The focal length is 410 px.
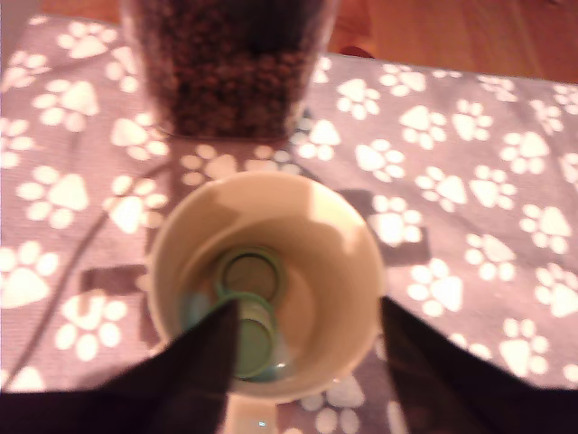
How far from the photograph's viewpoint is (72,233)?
0.685ft

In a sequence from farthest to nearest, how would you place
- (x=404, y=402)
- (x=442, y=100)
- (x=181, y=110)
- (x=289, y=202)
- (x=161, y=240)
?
(x=442, y=100), (x=181, y=110), (x=289, y=202), (x=161, y=240), (x=404, y=402)

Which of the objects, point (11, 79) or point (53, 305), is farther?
point (11, 79)

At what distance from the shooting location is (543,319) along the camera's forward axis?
0.777 ft

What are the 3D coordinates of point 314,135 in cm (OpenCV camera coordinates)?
(1.5, -5.5, 26.1)

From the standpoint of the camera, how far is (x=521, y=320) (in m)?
0.235

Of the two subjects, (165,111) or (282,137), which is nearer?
(165,111)

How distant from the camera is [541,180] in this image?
0.911 ft

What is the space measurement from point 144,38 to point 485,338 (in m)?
0.230

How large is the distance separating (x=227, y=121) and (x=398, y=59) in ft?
0.502

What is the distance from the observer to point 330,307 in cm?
19.1

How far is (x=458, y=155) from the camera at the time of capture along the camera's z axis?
274 millimetres

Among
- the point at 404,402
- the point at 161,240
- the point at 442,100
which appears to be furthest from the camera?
the point at 442,100

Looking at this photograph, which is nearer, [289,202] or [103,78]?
[289,202]

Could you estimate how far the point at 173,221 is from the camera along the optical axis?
142mm

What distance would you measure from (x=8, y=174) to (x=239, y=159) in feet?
0.395

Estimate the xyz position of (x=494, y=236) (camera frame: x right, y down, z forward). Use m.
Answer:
(0.125, 0.010, 0.253)

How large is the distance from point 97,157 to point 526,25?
355 mm

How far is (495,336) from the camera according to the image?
228 millimetres

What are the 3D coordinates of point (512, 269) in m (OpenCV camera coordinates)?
(0.131, 0.029, 0.243)

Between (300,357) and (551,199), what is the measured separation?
0.201 m

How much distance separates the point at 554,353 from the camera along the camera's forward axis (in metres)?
0.231

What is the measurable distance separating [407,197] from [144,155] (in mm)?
158
